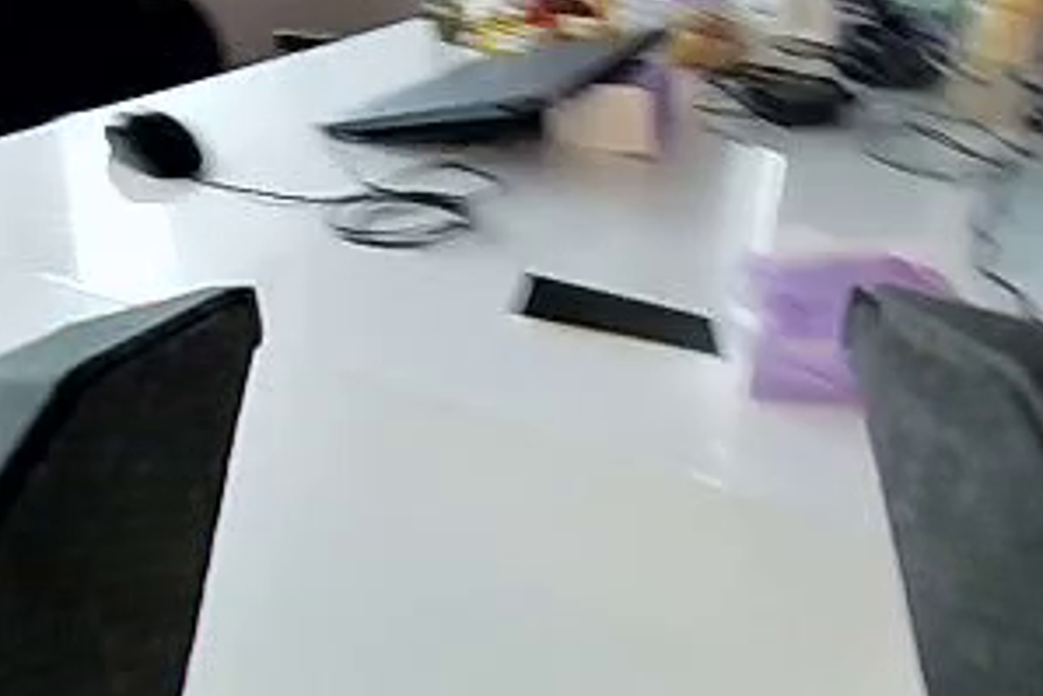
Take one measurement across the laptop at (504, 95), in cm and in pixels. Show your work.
Real span ≈ 24.5 cm
Edge pixels: (327, 130), (613, 75)
Span in the image = √((613 − 327)² + (130 − 75)²) = 291 px
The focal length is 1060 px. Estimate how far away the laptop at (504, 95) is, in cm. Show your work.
Depth = focal length × real span ÷ span in the image = 1060 × 24.5 ÷ 291 = 89.2 cm
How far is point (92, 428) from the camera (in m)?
0.074
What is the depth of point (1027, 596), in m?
0.070
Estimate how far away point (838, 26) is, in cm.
133.2
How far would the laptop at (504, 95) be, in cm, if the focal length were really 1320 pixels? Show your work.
Depth = focal length × real span ÷ span in the image = 1320 × 24.5 ÷ 291 = 111.1 cm
